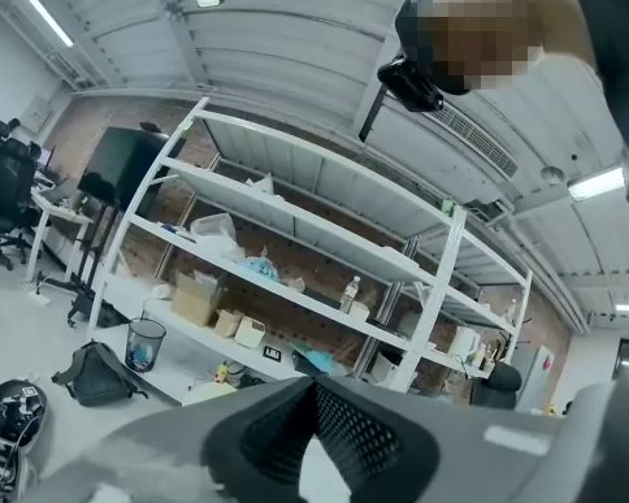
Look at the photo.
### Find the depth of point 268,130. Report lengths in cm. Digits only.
109.1

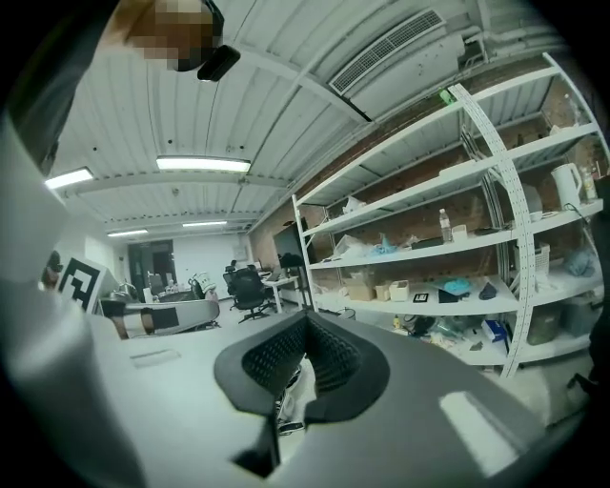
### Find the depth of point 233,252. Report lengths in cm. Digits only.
516.2

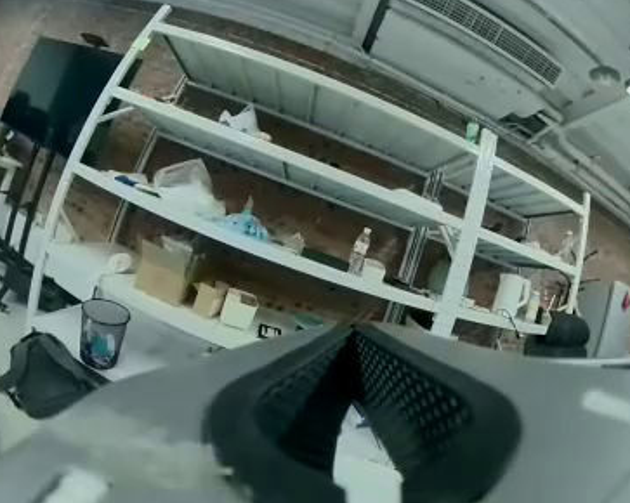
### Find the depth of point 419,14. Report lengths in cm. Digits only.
105.2

